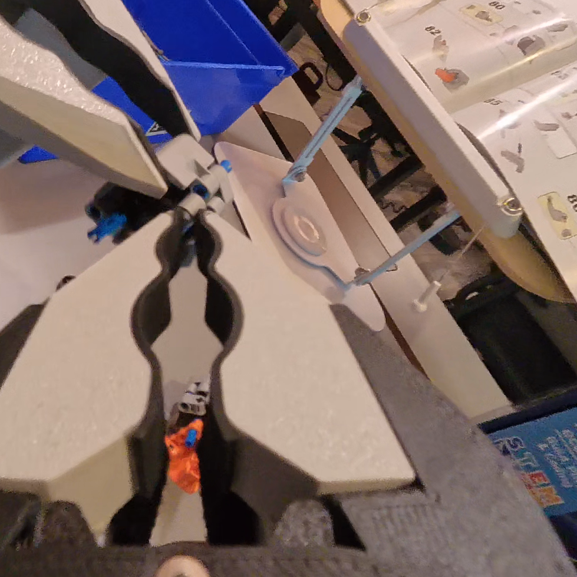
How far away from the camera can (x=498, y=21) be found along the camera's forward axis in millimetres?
408

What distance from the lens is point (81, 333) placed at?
0.081 m

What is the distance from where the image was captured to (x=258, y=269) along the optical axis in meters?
0.105

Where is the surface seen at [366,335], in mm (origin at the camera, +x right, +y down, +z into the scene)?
(13, 8, 94)

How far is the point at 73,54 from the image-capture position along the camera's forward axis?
149mm

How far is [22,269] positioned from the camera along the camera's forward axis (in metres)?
0.251

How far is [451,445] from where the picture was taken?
7.7cm

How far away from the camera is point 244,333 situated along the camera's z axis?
89 mm

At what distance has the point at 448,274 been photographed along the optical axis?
3.324 meters

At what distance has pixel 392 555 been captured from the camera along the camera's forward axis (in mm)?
62
